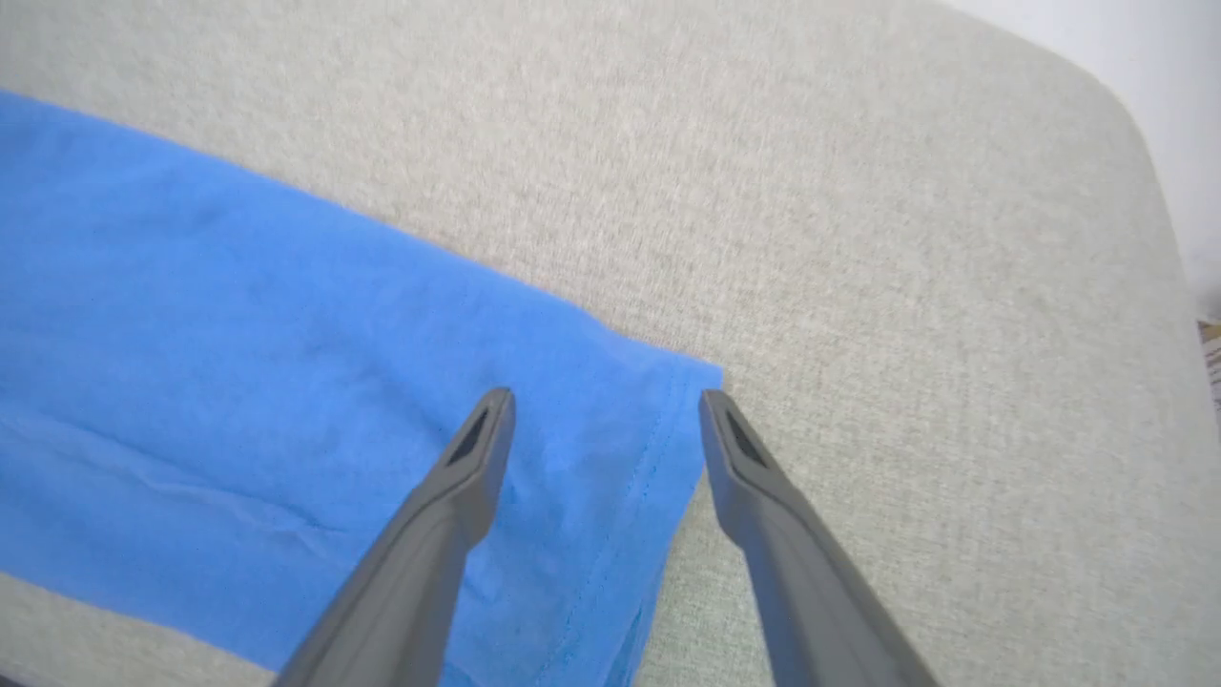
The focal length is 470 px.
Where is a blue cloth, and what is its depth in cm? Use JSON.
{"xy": [256, 349], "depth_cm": 15.2}
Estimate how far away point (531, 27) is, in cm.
21.8
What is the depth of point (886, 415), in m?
0.176
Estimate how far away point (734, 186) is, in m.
0.199
